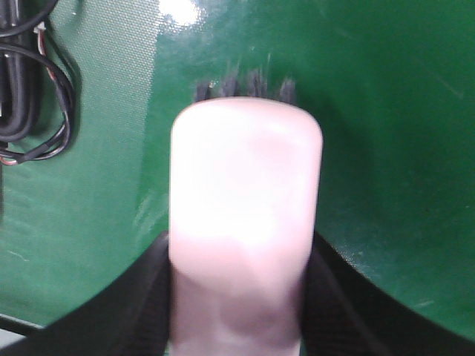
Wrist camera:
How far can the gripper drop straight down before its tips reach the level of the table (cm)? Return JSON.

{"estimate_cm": 7.5}

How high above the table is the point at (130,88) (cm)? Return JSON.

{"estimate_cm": 0.0}

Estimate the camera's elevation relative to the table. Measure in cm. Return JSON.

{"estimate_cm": 17.4}

